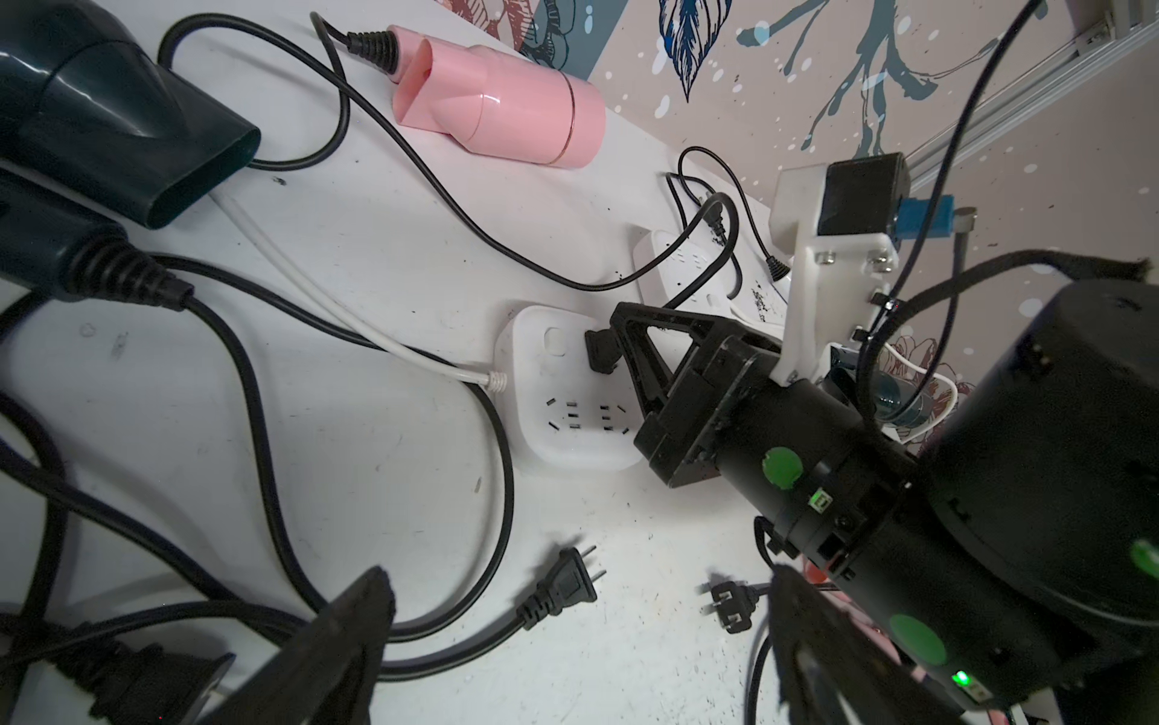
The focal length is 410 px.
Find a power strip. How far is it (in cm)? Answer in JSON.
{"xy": [569, 411], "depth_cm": 24.0}
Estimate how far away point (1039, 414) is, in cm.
9.2
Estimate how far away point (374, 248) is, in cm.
24.3
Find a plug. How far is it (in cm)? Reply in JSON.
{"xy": [734, 597], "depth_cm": 27.4}
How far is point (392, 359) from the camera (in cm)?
22.2
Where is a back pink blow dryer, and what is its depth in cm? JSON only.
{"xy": [509, 107], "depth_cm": 28.9}
